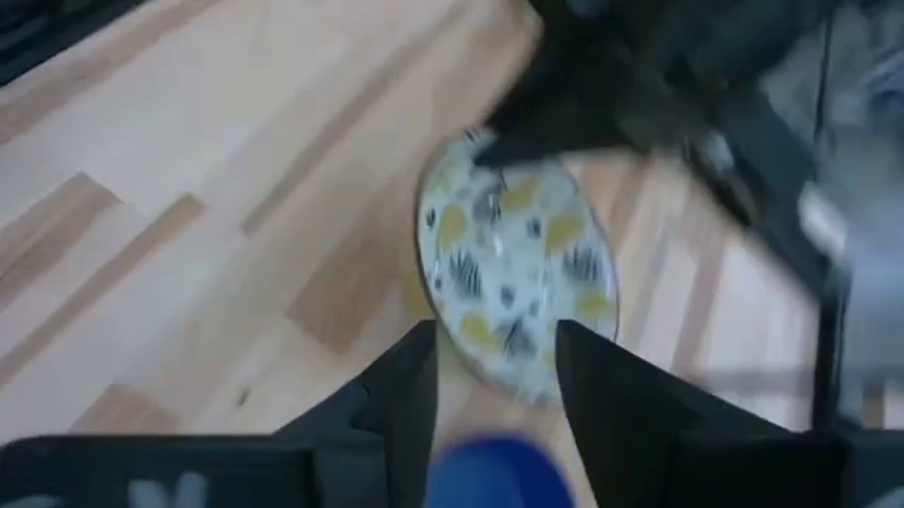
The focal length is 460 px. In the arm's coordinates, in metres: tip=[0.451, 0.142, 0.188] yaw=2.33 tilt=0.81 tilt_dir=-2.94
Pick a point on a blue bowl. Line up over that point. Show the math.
Blue bowl: at (495, 472)
Where the gripper would land: (311, 374)
Offset right in the image ≈ 0.125 m
Offset up in the image ≈ -0.060 m
Image right, in the arm's axes = (cos(yaw), sin(yaw)) = (cos(2.33), sin(2.33)) = (-0.688, 0.725)
Image up, in the arm's axes = (-sin(yaw), cos(yaw)) = (-0.725, -0.688)
Move = offset right × image right + offset up × image up = 0.125 × (-0.688, 0.725) + (-0.060) × (-0.725, -0.688) = (-0.042, 0.132) m
New position = tip + move = (0.451, 0.142) + (-0.042, 0.132) = (0.409, 0.274) m
Distance to move = √((-0.042)² + 0.132²) = 0.139 m
Lined up already (within 0.02 m)? 0.139 ≥ 0.02, so no
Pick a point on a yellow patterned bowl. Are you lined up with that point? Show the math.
Yellow patterned bowl: at (513, 246)
Where the gripper would land: (311, 374)
Offset right in the image ≈ 0.073 m
Offset up in the image ≈ 0.061 m
Image right, in the arm's axes = (cos(yaw), sin(yaw)) = (cos(2.33), sin(2.33)) = (-0.688, 0.725)
Image up, in the arm's axes = (-sin(yaw), cos(yaw)) = (-0.725, -0.688)
Move = offset right × image right + offset up × image up = 0.073 × (-0.688, 0.725) + 0.061 × (-0.725, -0.688) = (-0.094, 0.011) m
New position = tip + move = (0.451, 0.142) + (-0.094, 0.011) = (0.357, 0.153) m
Distance to move = √((-0.094)² + 0.011²) = 0.095 m
Lined up (within 0.02 m)? 0.095 ≥ 0.02, so no
